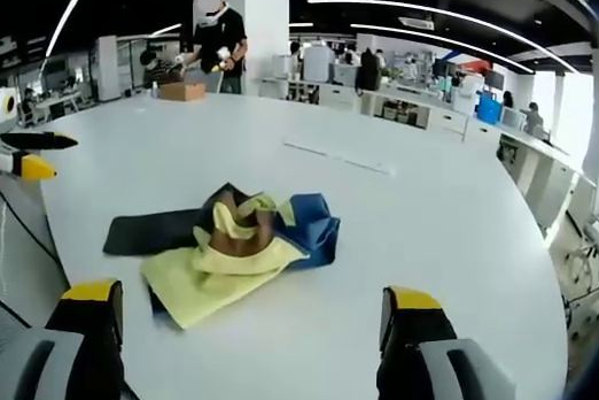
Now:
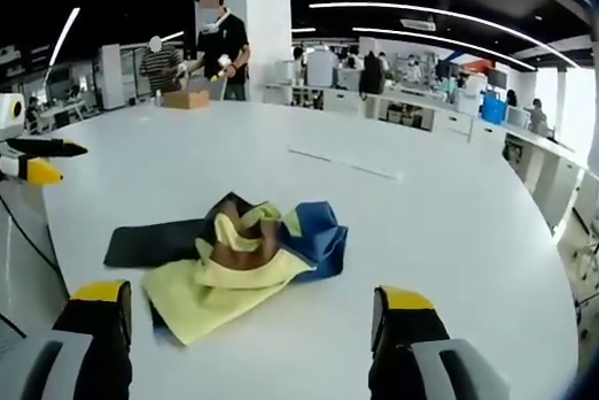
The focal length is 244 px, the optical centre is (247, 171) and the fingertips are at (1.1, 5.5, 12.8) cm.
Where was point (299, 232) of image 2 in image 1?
[293, 221]
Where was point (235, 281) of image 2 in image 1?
[232, 267]
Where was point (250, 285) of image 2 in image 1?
[246, 271]
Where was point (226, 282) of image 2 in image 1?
[223, 268]
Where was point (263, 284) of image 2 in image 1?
[258, 270]
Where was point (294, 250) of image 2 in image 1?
[288, 238]
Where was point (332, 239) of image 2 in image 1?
[324, 229]
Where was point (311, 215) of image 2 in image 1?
[305, 206]
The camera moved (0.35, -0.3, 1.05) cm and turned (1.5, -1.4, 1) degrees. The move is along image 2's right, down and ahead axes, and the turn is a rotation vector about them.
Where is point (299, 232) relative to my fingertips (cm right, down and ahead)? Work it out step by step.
In image 1: (293, 221)
Lens distortion: small
Without the rotation = (293, 221) rotated by (-1.5, 1.4, -1) degrees = (300, 227)
Shift in y = 227 - 232 = -5 px, too small to triangulate
Estimated depth ≈ 25.2 cm
Right of the camera ≈ 5.5 cm
Down from the camera ≈ 6.5 cm
From the fingertips = (right, down, depth) - fingertips = (5.5, 6.5, 25.2) - (1.1, 5.5, 12.8) = (4.4, 1.0, 12.4) cm
Between the fingers? no
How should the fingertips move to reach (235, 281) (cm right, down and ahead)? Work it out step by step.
In image 1: (232, 267)
Lens distortion: small
Without the rotation = (232, 267) rotated by (-1.5, 1.4, -1) degrees = (240, 275)
Shift in y = 275 - 281 = -6 px, too small to triangulate
Estimated depth ≈ 21.5 cm
Right of the camera ≈ -1.2 cm
Down from the camera ≈ 10.4 cm
From the fingertips = (right, down, depth) - fingertips = (-1.2, 10.4, 21.5) - (1.1, 5.5, 12.8) = (-2.3, 4.9, 8.7) cm
Between the fingers? no
